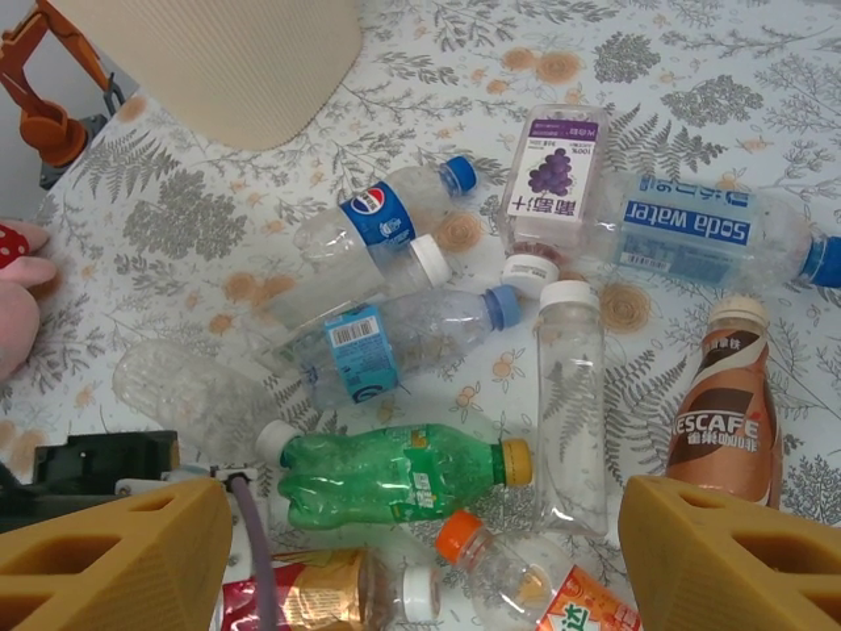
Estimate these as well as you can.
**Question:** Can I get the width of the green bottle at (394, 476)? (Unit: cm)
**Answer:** Probably around 5.8 centimeters.

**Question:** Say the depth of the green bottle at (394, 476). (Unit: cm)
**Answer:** Depth: 31.9 centimeters.

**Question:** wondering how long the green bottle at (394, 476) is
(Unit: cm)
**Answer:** Probably 16.2 centimeters.

